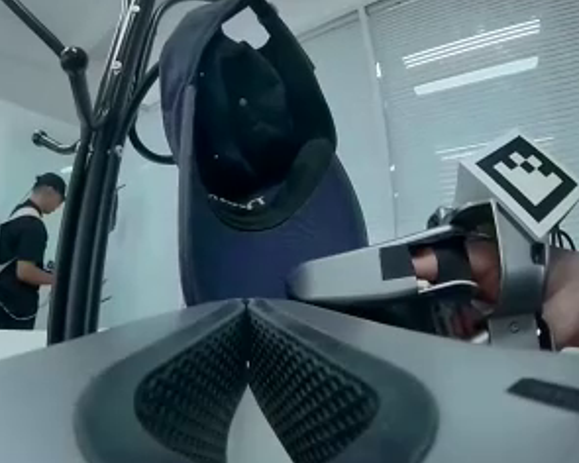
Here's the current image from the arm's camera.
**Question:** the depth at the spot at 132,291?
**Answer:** Approximately 195.0 centimetres.

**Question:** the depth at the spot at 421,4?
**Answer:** Approximately 103.9 centimetres.

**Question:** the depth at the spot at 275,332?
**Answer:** Approximately 9.9 centimetres.

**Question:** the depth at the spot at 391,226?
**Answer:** Approximately 113.8 centimetres.

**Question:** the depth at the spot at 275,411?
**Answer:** Approximately 10.1 centimetres.

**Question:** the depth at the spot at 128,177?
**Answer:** Approximately 212.2 centimetres.

